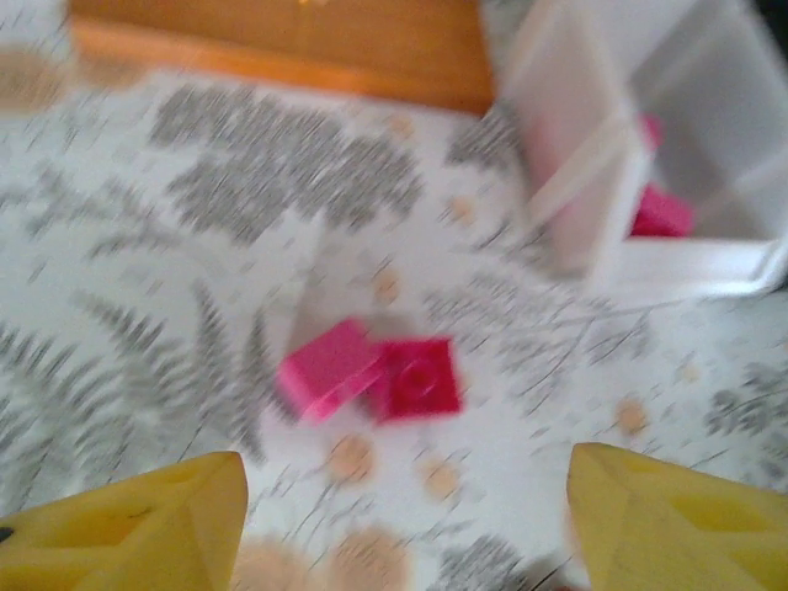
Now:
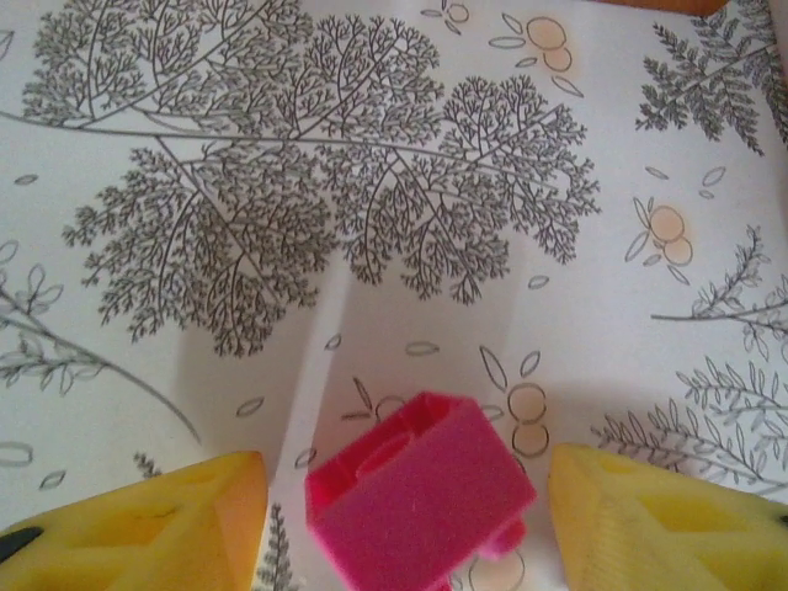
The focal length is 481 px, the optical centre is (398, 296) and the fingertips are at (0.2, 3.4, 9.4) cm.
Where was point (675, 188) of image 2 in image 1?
[465, 191]
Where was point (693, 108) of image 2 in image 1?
[475, 157]
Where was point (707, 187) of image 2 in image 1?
[483, 191]
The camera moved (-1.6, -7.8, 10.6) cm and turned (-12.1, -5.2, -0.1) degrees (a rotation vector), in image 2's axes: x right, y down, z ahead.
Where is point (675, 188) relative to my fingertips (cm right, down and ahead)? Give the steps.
Same point in image 1: (465, 191)
Lens distortion: small
Without the rotation = (465, 191) rotated by (12.1, 5.2, 0.1) degrees = (517, 75)
Disparity in x = 517 − 675 = -158 px
Pixels from centre = 517 − 398 = 119 px
Depth = (focal length × move right − pixels from centre × move ahead) / disparity = (481 × (-1.6) − 119 × 10.6) / (-158) = (-769.6 − 1261.4) / (-158) = -2031 / (-158) = 12.9 cm
Right of the camera = (x − centre x) × depth / focal length = (675 − 398) × 12.9 / 481 = 7.4 cm
Down from the camera = (y − centre y) × depth / focal length = (188 − 296) × 12.9 / 481 = -2.9 cm
Offset = (right, down, depth) − fingertips = (7.4, -2.9, 12.9) − (0.2, 3.4, 9.4) = (7.2, -6.3, 3.5) cm
Would closing now pinch that exact spot? no
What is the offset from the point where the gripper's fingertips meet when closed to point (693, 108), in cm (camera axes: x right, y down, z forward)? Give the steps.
Same point in image 1: (475, 157)
Lens distortion: small
Without the rotation = (475, 157) rotated by (12.1, 5.2, 0.1) degrees = (530, 34)
Disparity in x = 530 − 693 = -163 px
Pixels from centre = 530 − 398 = 132 px
Depth = (focal length × move right − pixels from centre × move ahead) / disparity = (481 × (-1.6) − 132 × 10.6) / (-163) = (-769.6 − 1399.2) / (-163) = -2168.8 / (-163) = 13.3 cm
Right of the camera = (x − centre x) × depth / focal length = (693 − 398) × 13.3 / 481 = 8.2 cm
Down from the camera = (y − centre y) × depth / focal length = (108 − 296) × 13.3 / 481 = -5.2 cm
Offset = (right, down, depth) − fingertips = (8.2, -5.2, 13.3) − (0.2, 3.4, 9.4) = (8.0, -8.6, 3.9) cm
Would closing now pinch that exact spot? no
